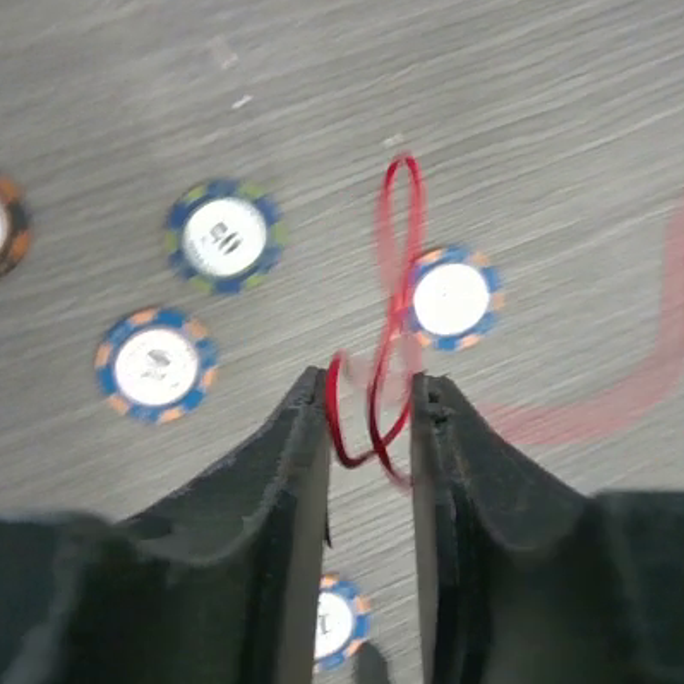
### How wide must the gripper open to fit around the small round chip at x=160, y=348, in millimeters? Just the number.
41

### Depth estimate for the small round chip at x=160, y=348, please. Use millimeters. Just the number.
262

